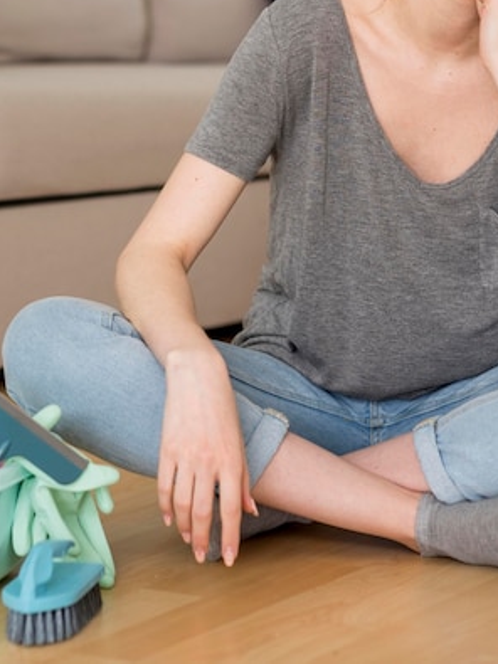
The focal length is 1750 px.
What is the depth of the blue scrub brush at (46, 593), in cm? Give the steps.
Edge pixels: (52, 540), (52, 644)
Actual size across the view ≈ 8.5 cm
Size in the image = 644 − 540 = 104 px
Depth = focal length × actual size / size in the image = 1750 × 8.5 / 104 = 143.0 cm
